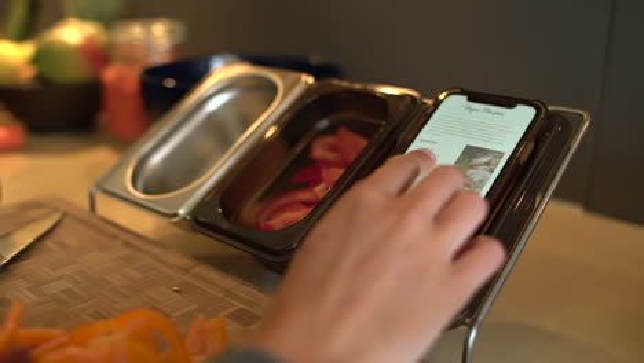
Relative to the camera, the smartphone sits at a depth of 0.605 m.
The depth of the spot at (59, 113) is 0.998 m.
Measured from the camera, the stainless steel container near (201, 138) is 0.745 m away.
distance from the stainless steel container near (201, 138) to the smartphone near (480, 138) is roughly 0.228 m
